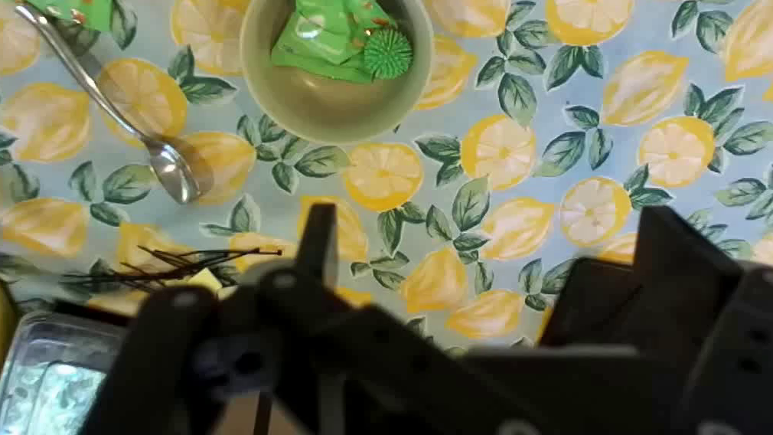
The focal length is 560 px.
the bowl @ (337,112) ↔ the silver spoon @ (170,165) distance:
6.1 inches
true width of the green ball:
1.5 inches
